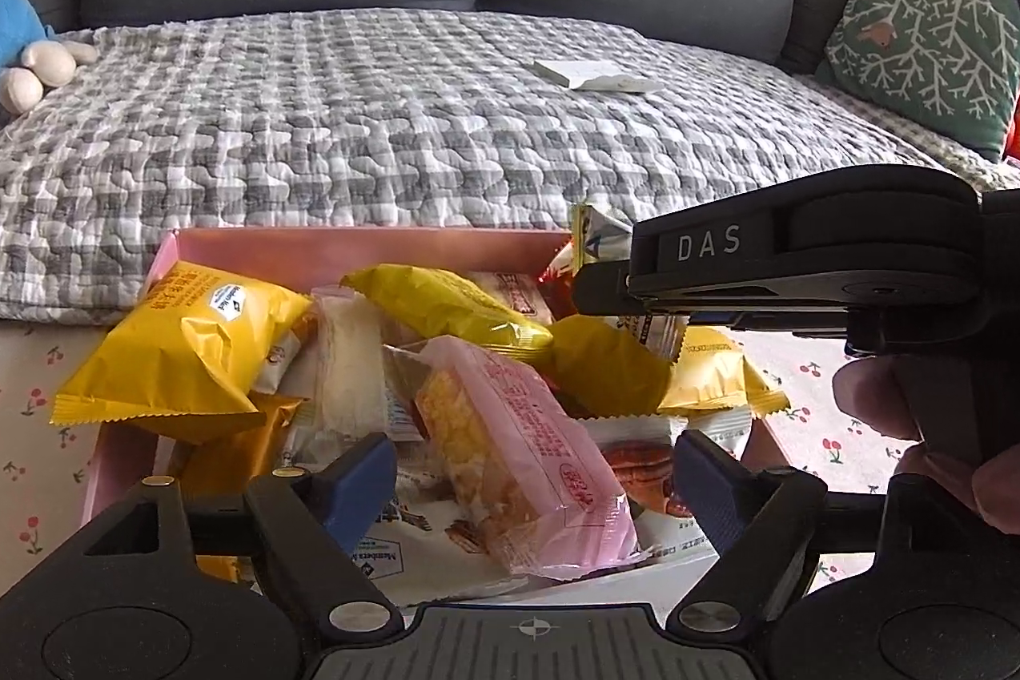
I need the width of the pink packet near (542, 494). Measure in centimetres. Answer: 4.3 centimetres
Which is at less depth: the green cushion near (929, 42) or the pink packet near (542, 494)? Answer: The pink packet
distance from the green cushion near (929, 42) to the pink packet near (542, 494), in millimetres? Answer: 1051 millimetres
